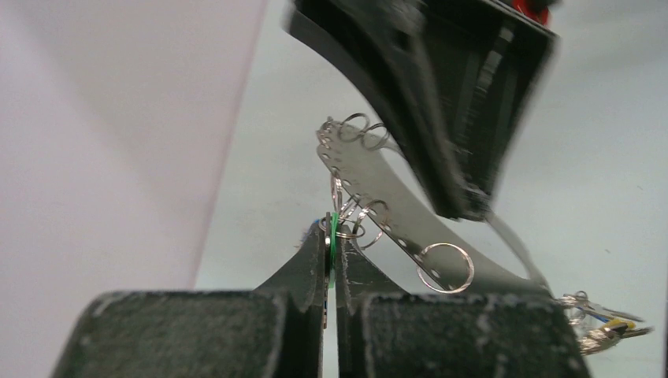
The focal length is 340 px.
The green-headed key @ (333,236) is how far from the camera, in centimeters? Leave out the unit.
12.7
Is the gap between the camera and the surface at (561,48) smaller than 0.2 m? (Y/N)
N
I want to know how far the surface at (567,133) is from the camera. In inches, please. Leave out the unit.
14.1
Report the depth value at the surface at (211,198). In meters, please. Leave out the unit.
0.726
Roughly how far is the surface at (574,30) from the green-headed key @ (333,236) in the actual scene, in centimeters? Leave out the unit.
41.7
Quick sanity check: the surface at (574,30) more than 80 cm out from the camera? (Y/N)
N
